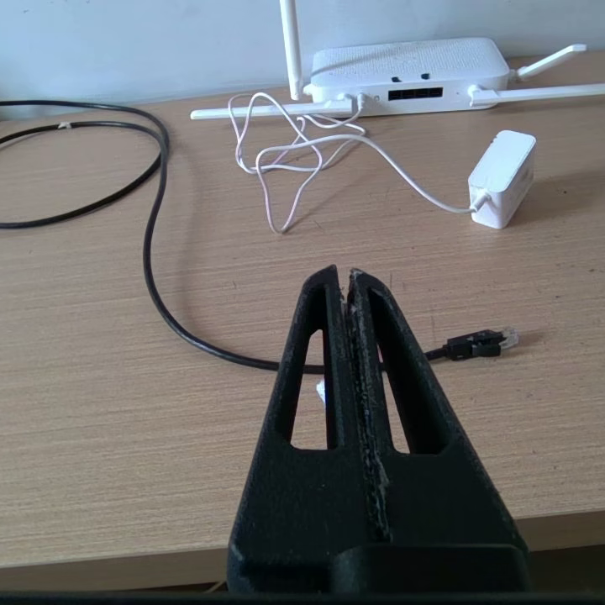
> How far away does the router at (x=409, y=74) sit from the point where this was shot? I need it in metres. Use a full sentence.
Seen from the camera, the router at (x=409, y=74) lies at a depth of 0.564m.
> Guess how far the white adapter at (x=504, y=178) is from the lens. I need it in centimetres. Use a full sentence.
The white adapter at (x=504, y=178) appears at a camera distance of 39.2cm.
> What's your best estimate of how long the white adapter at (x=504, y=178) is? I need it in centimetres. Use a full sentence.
Lengthwise, the white adapter at (x=504, y=178) comes in at around 7.3cm.
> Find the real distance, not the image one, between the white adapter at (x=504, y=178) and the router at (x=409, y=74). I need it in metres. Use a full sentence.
The distance separating the white adapter at (x=504, y=178) and the router at (x=409, y=74) is roughly 0.232m.
